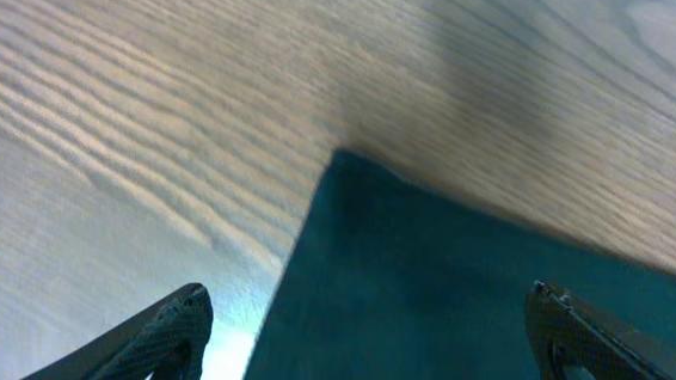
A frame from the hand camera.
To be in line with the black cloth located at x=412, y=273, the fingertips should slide 0.9in right.
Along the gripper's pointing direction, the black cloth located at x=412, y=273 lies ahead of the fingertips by 3.7in.
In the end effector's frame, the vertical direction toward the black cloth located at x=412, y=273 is down.
